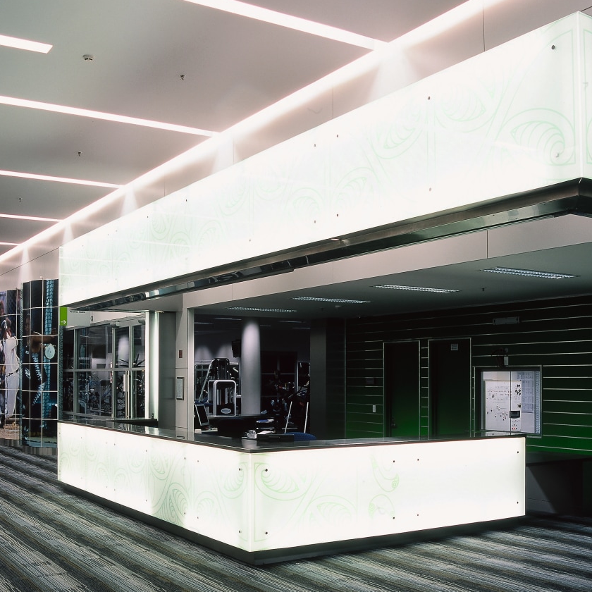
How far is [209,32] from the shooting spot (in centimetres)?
610

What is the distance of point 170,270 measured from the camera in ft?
22.9

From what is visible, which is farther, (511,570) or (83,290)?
(83,290)

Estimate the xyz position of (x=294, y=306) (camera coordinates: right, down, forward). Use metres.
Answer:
(-0.01, 0.16, 10.42)

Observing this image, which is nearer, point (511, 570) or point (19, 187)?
point (511, 570)

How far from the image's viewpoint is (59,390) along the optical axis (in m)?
12.9

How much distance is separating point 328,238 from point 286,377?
15075 millimetres

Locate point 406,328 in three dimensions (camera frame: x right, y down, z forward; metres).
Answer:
(1.68, 0.49, 11.17)

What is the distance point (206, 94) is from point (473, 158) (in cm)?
429

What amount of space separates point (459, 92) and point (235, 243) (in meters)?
2.50

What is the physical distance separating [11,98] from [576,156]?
6032mm

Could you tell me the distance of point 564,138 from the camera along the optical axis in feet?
10.8

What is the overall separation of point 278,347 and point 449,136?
1619 cm

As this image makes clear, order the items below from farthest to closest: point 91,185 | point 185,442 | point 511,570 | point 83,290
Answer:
point 91,185 > point 83,290 > point 185,442 > point 511,570

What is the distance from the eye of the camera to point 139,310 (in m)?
10.8

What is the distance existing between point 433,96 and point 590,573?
3788 millimetres

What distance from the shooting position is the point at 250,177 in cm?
583

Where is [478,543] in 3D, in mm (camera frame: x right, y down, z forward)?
(1648, 2231, 6447)

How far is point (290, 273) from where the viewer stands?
27.9 ft

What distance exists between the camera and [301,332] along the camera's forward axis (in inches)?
799

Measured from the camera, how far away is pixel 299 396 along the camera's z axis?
16959 mm

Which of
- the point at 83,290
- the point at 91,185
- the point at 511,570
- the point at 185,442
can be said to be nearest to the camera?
the point at 511,570

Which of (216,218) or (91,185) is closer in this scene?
(216,218)
